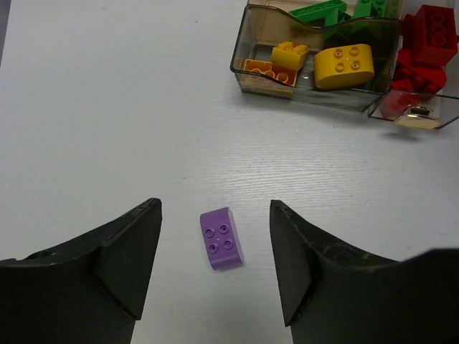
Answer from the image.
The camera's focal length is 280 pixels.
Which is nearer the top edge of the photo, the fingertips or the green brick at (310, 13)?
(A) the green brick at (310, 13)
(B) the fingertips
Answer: (A)
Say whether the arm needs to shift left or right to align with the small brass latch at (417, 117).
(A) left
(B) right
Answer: (B)
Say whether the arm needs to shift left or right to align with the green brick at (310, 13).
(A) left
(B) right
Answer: (B)
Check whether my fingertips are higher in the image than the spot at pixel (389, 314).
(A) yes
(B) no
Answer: (A)
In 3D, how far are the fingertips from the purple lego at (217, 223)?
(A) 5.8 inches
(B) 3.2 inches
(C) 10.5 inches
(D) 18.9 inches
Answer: (A)
